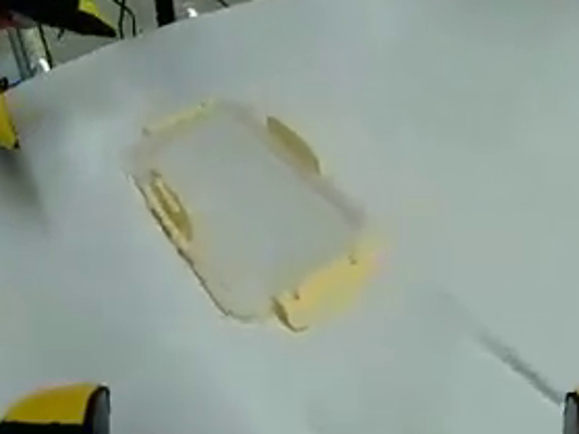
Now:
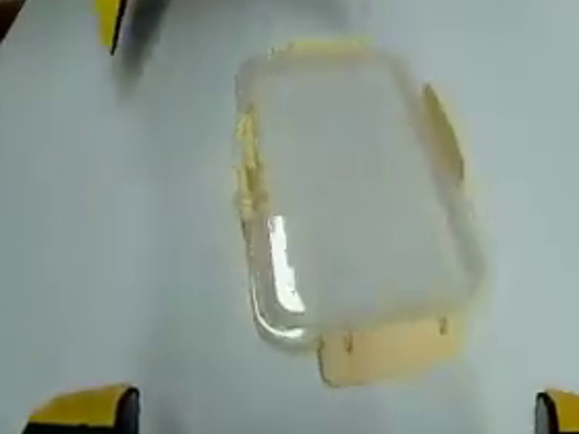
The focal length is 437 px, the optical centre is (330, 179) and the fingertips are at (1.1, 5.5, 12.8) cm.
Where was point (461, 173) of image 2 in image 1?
[317, 165]
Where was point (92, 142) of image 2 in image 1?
[31, 250]
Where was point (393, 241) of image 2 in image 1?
[291, 222]
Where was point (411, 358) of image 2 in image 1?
[340, 287]
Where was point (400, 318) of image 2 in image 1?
[319, 266]
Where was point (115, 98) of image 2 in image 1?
[30, 214]
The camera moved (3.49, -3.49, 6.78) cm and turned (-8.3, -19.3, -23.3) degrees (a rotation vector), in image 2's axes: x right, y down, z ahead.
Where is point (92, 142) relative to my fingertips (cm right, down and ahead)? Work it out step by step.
In image 1: (31, 250)
Lens distortion: too large to triangulate
Depth ≈ 22.9 cm
Right of the camera ≈ -14.0 cm
Down from the camera ≈ -2.2 cm
From the fingertips = (right, down, depth) − fingertips = (-14.0, -2.2, 22.9) − (1.1, 5.5, 12.8) = (-15.1, -7.7, 10.1) cm
Would the fingertips close on that exact spot? no
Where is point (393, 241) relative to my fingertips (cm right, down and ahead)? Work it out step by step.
In image 1: (291, 222)
Lens distortion: small
Corrected for the turn = (291, 222) rotated by (8.3, 19.3, 23.3) degrees = (435, 171)
Disparity in y = 171 − 241 = -70 px
Pixels from centre = 171 − 179 = -8 px
Depth = (focal length × move down − pixels from centre × move ahead) / disparity = (437 × (-3.49) − (-8) × 6.78) / (-70) = (-1525.13 − (-54.24)) / (-70) = -1470.89 / (-70) = 21.0 cm
Right of the camera = (x − centre x) × depth / focal length = (393 − 330) × 21.0 / 437 = 3.0 cm
Down from the camera = (y − centre y) × depth / focal length = (241 − 179) × 21.0 / 437 = 3.0 cm
From the fingertips = (right, down, depth) − fingertips = (3.0, 3.0, 21.0) − (1.1, 5.5, 12.8) = (1.9, -2.5, 8.2) cm
Would the fingertips close on that exact spot? no
